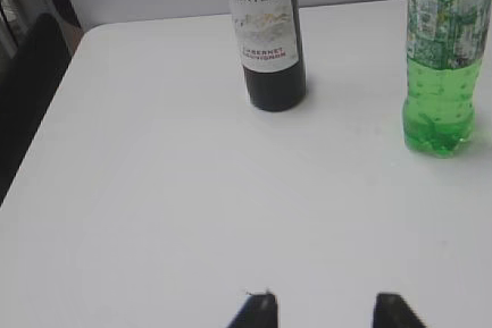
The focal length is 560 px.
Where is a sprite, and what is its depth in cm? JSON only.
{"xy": [445, 40], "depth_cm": 40.1}
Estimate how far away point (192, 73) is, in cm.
60.6
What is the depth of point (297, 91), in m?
0.546
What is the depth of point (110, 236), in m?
0.454
